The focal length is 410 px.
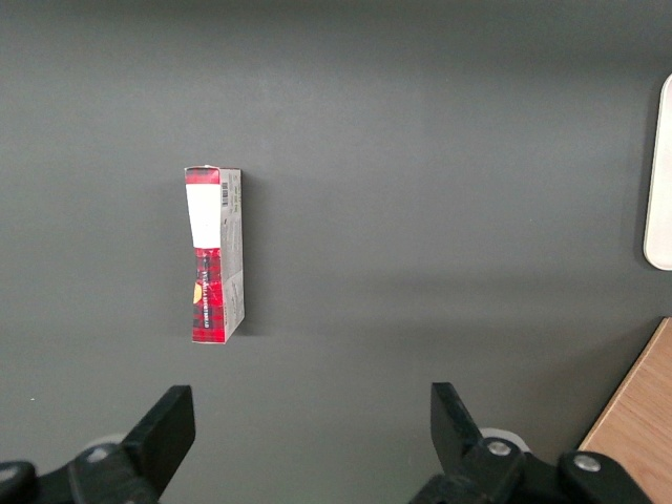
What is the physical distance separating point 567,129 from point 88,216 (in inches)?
24.60

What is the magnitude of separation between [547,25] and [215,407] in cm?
66.4

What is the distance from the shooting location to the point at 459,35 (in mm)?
488

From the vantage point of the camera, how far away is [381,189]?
526 mm

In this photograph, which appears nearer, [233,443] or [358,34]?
[358,34]

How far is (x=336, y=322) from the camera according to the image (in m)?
0.562

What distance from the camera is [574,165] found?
519 millimetres

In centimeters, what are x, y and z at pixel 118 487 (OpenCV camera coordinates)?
(-4.5, 4.7, 8.3)

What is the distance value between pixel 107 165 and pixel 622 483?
0.582 meters

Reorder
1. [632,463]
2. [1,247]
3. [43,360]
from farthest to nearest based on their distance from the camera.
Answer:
[43,360] → [632,463] → [1,247]

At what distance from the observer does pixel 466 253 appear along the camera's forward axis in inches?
21.33

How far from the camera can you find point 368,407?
58.9cm

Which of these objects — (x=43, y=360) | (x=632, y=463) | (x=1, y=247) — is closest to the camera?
(x=1, y=247)

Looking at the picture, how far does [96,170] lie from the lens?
518 millimetres

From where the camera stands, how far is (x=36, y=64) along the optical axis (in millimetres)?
494

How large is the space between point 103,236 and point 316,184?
0.290 meters

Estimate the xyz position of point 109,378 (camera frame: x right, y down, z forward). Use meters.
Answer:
(-0.327, 0.172, 0.576)

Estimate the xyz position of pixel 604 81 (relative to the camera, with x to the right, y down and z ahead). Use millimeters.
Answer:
(327, -217, 499)

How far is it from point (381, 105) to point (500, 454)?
0.472 meters

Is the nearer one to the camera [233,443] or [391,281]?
[391,281]

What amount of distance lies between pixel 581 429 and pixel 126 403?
0.670 meters

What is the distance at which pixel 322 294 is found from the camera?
554mm
